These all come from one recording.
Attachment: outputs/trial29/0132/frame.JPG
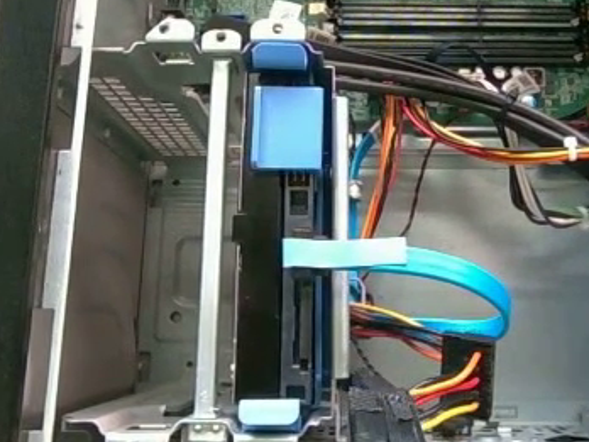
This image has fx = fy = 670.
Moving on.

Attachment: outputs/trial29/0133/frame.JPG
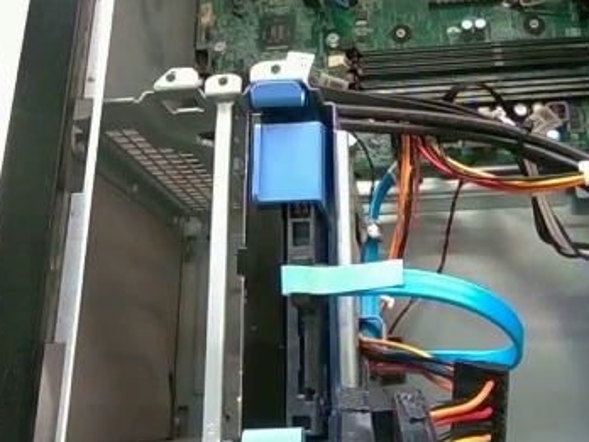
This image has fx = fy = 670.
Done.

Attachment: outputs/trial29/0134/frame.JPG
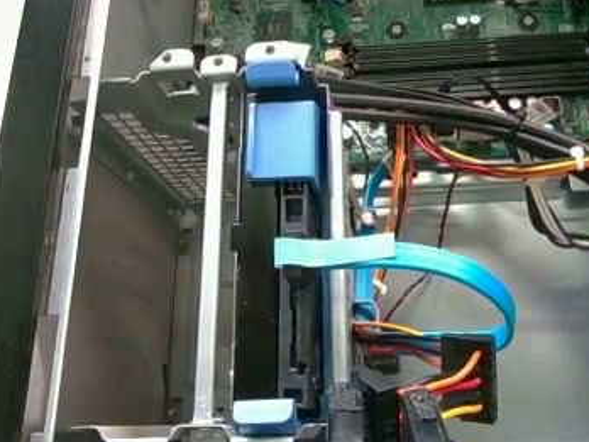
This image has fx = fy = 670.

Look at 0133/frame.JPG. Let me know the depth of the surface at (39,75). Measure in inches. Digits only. 8.5
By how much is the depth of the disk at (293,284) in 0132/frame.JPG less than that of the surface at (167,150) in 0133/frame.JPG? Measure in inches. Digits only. 2.9
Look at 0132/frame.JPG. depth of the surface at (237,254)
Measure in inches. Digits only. 8.0
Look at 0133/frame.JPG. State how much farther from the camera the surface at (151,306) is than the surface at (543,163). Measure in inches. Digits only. 1.9
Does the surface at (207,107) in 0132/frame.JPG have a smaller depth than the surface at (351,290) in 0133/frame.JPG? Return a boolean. false
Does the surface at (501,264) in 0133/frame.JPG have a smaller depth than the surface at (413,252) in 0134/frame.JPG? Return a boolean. false
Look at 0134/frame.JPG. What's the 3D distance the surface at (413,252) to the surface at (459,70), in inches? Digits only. 7.9
